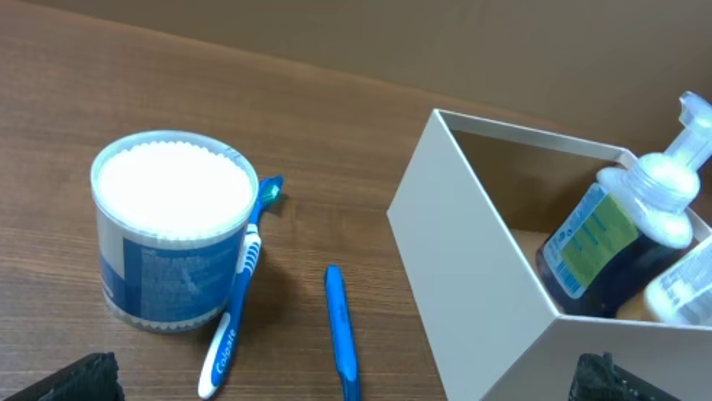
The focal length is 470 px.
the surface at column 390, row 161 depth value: 466 millimetres
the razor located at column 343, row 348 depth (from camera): 270 millimetres
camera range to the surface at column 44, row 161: 325 millimetres
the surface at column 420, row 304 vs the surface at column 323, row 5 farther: the surface at column 323, row 5
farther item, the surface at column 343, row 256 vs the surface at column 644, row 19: the surface at column 644, row 19
